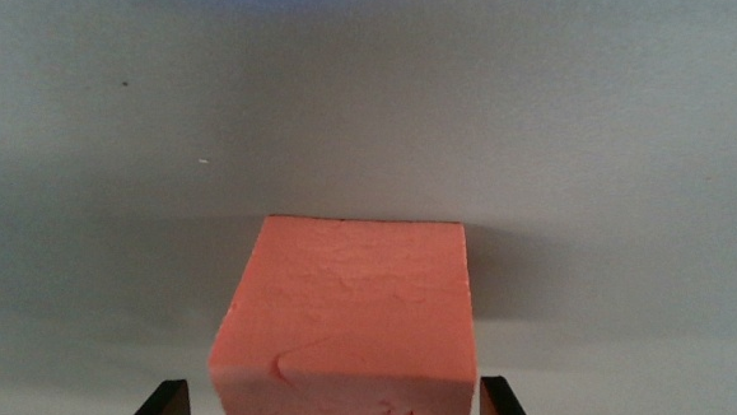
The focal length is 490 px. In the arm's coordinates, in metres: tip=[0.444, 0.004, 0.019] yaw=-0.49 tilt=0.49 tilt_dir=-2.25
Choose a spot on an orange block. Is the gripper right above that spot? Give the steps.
Orange block: at (351, 346)
Going straight down, the gripper lands at: (336, 387)
Error right in the image ~ 0.009 m
Error up in the image ~ 0.047 m
Image right, in the arm's axes = (cos(yaw), sin(yaw)) = (cos(-0.49), sin(-0.49)) = (0.882, -0.471)
Image up, in the arm's axes = (-sin(yaw), cos(yaw)) = (0.471, 0.882)
Move = error right * image right + error up * image up = 0.009 * (0.882, -0.471) + 0.047 * (0.471, 0.882) = (0.030, 0.037) m
Goal = tip + move = (0.444, 0.004) + (0.030, 0.037) = (0.474, 0.041) m
Distance to move = sqrt(0.030**2 + 0.037**2) = 0.048 m
Lined up (within 0.02 m)? 0.048 >= 0.02, so no
